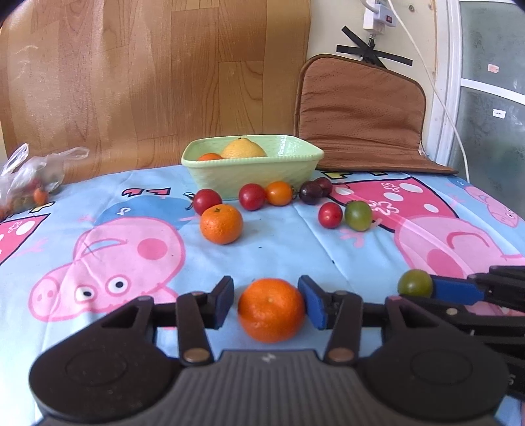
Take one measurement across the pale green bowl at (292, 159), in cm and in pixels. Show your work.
Real size ≈ 14.7 cm
Opposite edges: (188, 170), (318, 161)
Size in pixels = √((318 - 188)² + (170 - 161)²) = 130 px
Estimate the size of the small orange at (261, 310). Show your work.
Real size ≈ 3.7 cm
Opposite edges: (237, 310), (304, 310)
Size in pixels = 304 - 237 = 67 px
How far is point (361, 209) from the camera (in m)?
0.221
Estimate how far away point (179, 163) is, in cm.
44.4
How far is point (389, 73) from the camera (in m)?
0.442
